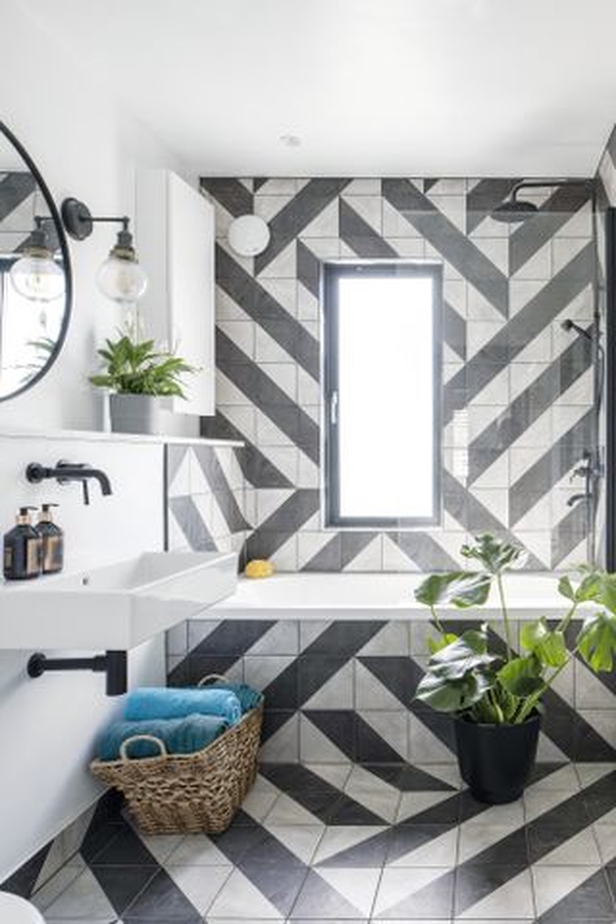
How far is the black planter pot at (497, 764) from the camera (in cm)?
274.0
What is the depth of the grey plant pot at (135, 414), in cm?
284.0
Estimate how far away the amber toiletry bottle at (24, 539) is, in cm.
211.1
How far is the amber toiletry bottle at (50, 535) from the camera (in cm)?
224.0
